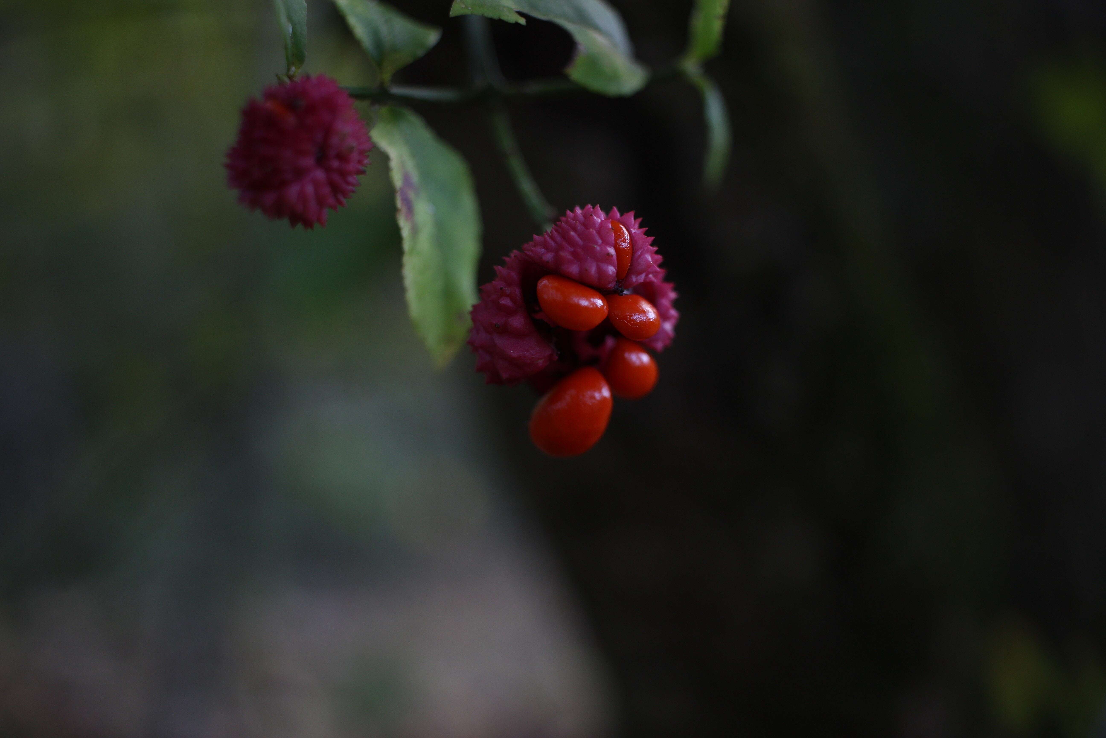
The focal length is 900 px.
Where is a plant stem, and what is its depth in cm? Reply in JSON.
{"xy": [489, 90], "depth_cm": 8.4}
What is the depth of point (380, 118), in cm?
7.5
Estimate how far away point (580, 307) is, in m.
0.067
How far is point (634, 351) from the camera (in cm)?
7.6
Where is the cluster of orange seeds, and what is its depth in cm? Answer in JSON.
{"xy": [592, 384], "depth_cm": 7.2}
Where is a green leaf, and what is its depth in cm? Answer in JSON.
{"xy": [432, 228], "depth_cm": 8.2}
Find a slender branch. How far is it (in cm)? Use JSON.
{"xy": [502, 120], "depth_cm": 8.6}
